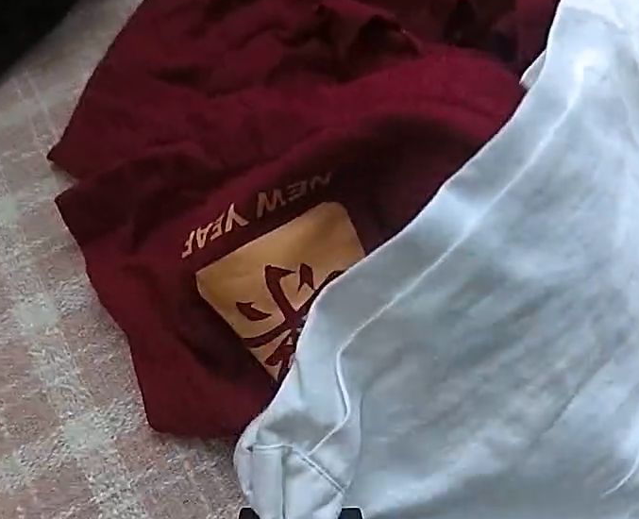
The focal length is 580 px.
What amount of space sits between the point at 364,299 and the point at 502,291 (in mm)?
31

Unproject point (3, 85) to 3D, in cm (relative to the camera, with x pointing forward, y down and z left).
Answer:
(17.7, -6.6, 10.9)

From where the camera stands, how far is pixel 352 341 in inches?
4.38

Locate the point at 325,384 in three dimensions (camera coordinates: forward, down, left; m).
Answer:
(0.108, 0.024, -0.001)

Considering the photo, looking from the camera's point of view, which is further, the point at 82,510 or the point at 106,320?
the point at 106,320

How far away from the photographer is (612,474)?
0.127 m

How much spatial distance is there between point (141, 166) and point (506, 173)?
3.44 inches

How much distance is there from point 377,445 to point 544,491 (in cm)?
4.7

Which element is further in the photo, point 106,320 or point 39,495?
point 106,320

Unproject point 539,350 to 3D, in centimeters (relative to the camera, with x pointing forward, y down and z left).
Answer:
(12.4, 1.9, -5.0)

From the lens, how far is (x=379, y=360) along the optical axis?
0.373ft

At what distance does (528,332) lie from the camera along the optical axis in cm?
12.3

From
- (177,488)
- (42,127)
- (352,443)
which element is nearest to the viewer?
(352,443)

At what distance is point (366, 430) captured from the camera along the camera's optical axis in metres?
0.115

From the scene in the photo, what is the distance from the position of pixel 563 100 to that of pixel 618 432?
83 mm

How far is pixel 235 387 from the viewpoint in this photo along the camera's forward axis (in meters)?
0.130

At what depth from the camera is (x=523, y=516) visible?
128mm

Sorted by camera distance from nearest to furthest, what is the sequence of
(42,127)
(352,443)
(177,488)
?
1. (352,443)
2. (177,488)
3. (42,127)

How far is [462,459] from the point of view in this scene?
121mm

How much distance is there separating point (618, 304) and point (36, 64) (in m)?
0.199

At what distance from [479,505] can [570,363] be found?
0.040m

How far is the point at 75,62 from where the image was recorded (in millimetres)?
184

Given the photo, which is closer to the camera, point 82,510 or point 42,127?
point 82,510
